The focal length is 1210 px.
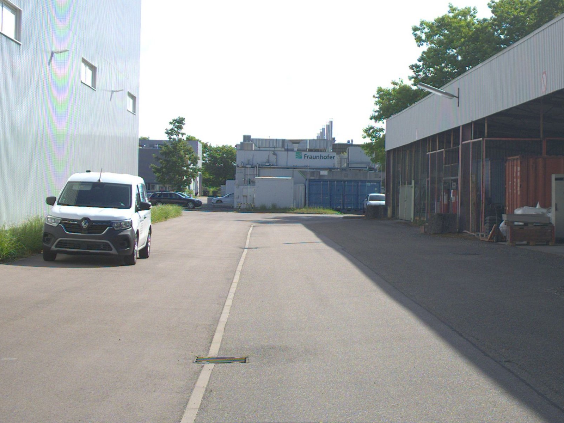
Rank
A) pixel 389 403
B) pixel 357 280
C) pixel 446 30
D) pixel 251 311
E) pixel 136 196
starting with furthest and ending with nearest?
pixel 446 30
pixel 136 196
pixel 357 280
pixel 251 311
pixel 389 403

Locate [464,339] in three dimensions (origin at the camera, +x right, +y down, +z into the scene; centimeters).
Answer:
(188, 132, 1248)

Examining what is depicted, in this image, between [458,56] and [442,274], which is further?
[458,56]

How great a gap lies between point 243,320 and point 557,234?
63.9 feet

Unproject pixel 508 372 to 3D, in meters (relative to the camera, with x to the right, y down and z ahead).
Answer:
(1.91, 1.35, 10.21)

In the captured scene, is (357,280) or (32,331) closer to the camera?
(32,331)

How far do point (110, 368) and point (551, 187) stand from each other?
1106 inches

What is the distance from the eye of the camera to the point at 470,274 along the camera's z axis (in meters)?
22.1

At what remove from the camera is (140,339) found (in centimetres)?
1265

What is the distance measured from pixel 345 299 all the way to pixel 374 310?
1775 millimetres

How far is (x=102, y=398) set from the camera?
910cm

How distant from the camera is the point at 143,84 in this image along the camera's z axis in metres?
65.9

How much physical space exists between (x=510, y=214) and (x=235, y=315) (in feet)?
82.4

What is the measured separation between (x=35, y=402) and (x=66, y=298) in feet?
26.1

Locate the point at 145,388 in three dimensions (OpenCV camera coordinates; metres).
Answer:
(-1.09, 1.40, 9.62)

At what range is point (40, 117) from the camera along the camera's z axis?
37248 millimetres

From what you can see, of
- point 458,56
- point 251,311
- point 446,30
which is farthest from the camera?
point 446,30

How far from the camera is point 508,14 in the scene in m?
75.5

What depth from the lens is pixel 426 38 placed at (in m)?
79.6

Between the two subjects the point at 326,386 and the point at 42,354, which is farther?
the point at 42,354

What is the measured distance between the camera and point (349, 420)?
8.26 meters

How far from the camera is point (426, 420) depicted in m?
8.15

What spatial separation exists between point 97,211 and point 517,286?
27.5 feet
